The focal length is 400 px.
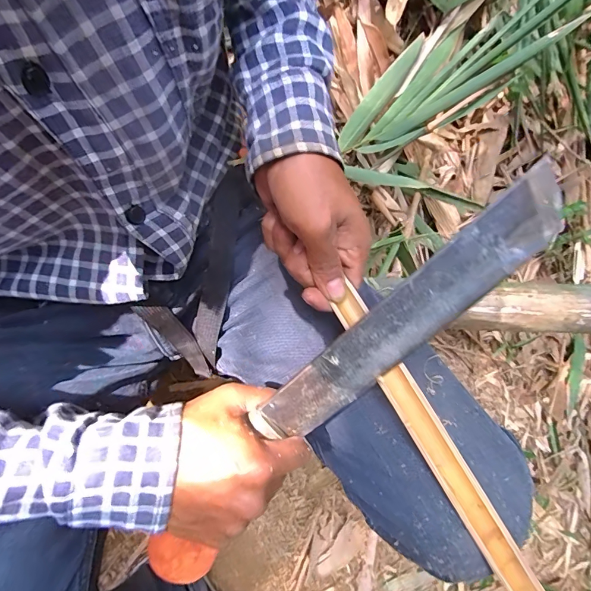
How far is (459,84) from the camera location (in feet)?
1.920

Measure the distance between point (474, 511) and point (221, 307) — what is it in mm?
254

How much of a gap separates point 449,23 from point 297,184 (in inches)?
24.39

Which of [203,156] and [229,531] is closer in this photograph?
[229,531]

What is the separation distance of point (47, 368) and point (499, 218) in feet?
1.208

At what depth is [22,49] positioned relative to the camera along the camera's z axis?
184mm

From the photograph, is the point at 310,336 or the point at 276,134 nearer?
the point at 276,134

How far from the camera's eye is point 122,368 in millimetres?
377

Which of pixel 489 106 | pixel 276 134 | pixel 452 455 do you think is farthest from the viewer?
pixel 489 106

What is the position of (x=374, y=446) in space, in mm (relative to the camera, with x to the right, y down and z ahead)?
(61, 116, 306)

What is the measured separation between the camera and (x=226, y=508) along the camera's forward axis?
25.0 centimetres

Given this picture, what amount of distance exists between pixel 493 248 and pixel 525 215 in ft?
0.095

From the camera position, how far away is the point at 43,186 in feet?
0.844

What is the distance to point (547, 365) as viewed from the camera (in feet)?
3.864

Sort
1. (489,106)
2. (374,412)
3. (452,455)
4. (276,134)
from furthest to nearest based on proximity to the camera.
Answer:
(489,106)
(374,412)
(452,455)
(276,134)

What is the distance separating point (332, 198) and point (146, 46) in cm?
12.8

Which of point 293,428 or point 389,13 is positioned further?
point 389,13

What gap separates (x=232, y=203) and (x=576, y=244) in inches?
42.17

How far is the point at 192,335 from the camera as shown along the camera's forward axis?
38.0 cm

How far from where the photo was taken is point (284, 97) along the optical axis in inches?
9.94

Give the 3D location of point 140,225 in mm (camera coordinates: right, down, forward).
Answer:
(-111, -50, 286)

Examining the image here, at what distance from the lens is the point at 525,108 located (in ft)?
2.802

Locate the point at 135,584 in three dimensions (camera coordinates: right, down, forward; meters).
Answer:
(-0.192, 0.347, 0.473)
